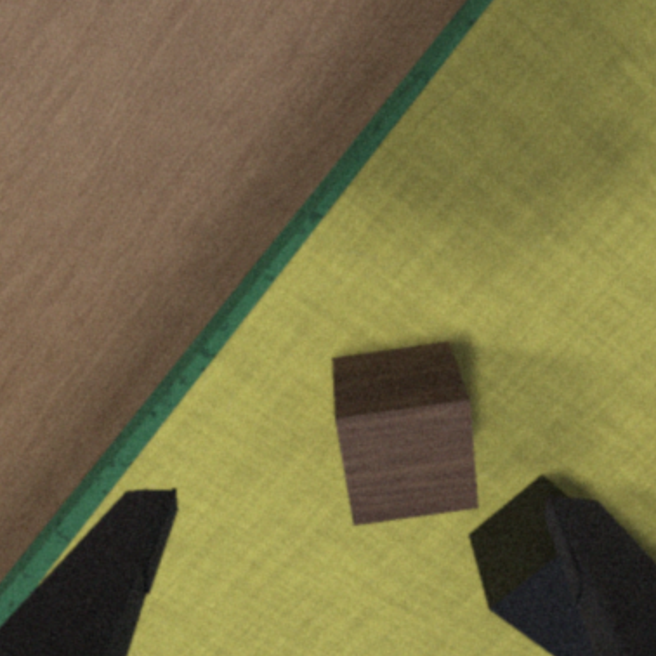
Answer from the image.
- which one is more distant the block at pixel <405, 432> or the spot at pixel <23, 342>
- The spot at pixel <23, 342>.
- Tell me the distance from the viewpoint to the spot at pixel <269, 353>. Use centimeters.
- 26.8 centimeters.
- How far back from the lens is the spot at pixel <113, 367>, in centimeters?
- 125.4 centimeters.
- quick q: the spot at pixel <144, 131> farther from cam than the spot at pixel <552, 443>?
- Yes.
